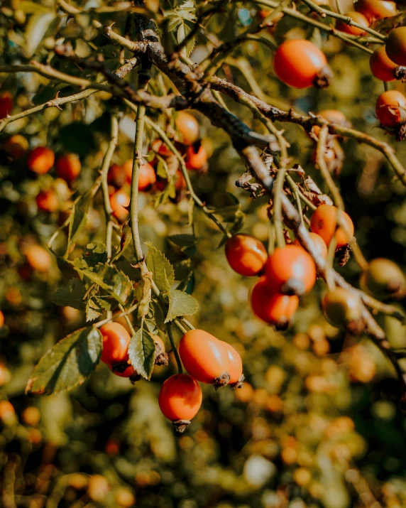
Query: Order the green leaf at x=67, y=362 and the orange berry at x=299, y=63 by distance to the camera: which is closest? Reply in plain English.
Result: The nearer one is the green leaf.
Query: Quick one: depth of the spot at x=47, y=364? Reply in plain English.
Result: About 0.19 m.
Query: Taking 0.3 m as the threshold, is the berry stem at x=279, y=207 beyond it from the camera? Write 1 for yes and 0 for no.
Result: 0
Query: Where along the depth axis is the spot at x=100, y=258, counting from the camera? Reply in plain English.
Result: I'd estimate 0.22 m.
